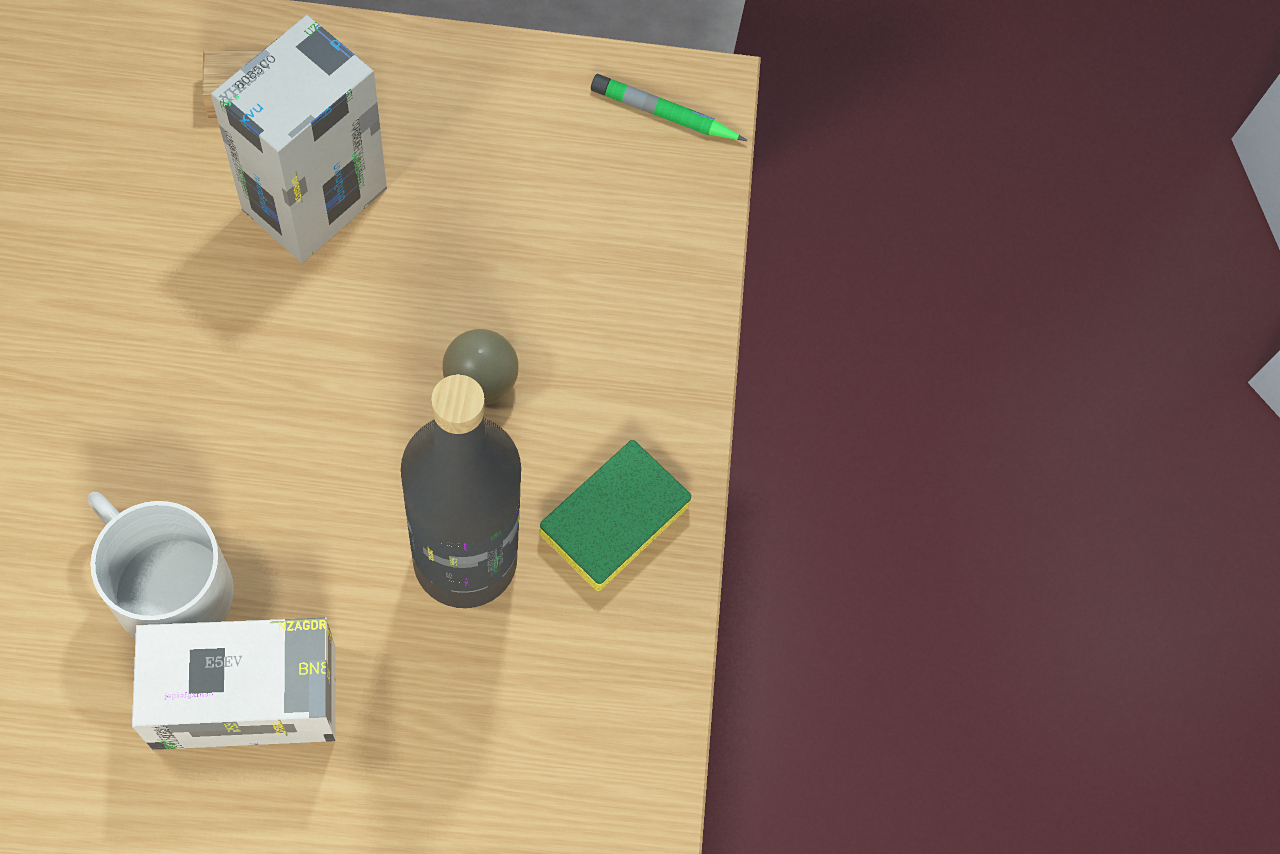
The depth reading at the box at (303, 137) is one hundred twenty-three centimetres.
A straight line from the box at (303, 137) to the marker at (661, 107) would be thirty-three centimetres long.
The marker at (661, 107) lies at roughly one hundred forty-three centimetres from the camera.
